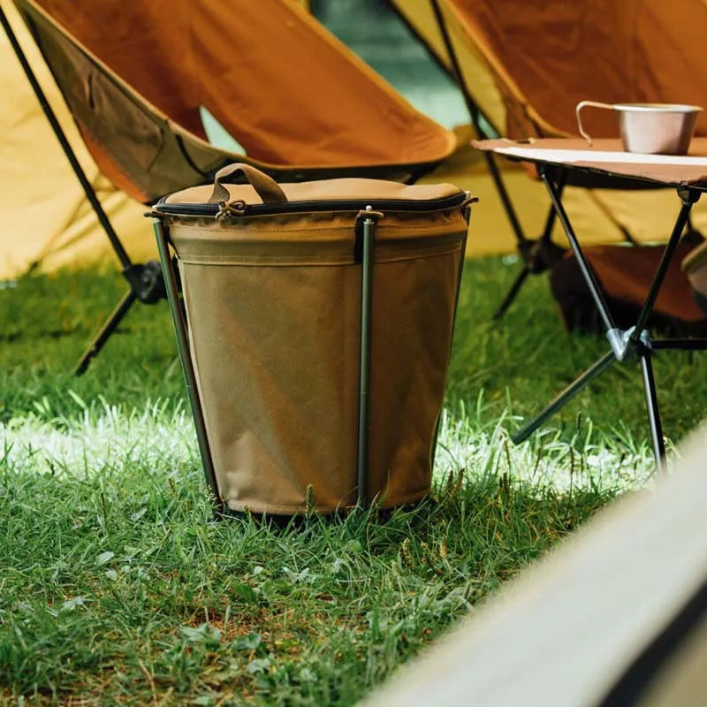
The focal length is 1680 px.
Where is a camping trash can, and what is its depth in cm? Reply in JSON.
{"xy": [313, 334], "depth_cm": 203.0}
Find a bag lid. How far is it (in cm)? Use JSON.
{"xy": [306, 195], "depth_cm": 207.3}
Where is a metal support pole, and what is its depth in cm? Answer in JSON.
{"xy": [364, 357], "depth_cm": 203.0}
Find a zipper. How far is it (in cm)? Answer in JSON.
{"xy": [311, 205], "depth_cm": 199.3}
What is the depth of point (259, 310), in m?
2.03
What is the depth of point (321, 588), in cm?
197.5
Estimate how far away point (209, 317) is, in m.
2.06
